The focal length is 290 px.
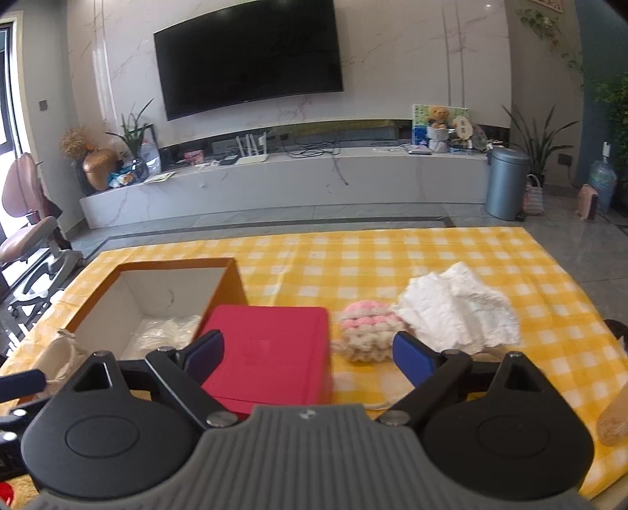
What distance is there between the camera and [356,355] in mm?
341

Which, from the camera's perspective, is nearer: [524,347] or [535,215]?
[524,347]

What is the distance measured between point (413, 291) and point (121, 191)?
2.191 metres

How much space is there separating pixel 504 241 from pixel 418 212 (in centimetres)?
109.2

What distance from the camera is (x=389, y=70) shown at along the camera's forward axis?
1.453m

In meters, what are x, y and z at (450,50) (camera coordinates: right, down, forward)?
(0.868, -1.317, 1.305)

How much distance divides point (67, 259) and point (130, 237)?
0.488m

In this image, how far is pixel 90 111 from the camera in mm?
1679

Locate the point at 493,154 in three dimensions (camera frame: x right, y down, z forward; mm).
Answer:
(1032, -610, 1334)

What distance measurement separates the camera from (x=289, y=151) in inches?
69.40

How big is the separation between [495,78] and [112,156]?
2.844m

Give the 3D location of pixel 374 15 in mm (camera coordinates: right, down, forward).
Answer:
(384, -1483, 1255)

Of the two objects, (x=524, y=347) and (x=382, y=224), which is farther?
(x=382, y=224)

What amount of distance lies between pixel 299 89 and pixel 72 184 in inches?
82.20

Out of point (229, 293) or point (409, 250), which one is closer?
point (229, 293)

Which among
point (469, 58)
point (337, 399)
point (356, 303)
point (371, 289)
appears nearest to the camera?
point (337, 399)

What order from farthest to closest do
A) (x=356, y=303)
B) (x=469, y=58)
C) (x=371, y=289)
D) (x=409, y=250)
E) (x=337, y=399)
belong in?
1. (x=469, y=58)
2. (x=409, y=250)
3. (x=371, y=289)
4. (x=356, y=303)
5. (x=337, y=399)

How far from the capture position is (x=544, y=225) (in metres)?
1.326

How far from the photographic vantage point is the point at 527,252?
484mm

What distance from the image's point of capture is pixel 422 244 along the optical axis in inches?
21.61

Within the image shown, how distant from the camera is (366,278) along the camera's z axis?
0.481 metres

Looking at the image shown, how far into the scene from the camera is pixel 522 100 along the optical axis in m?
1.380

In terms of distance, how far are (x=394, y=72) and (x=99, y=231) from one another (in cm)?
245.5
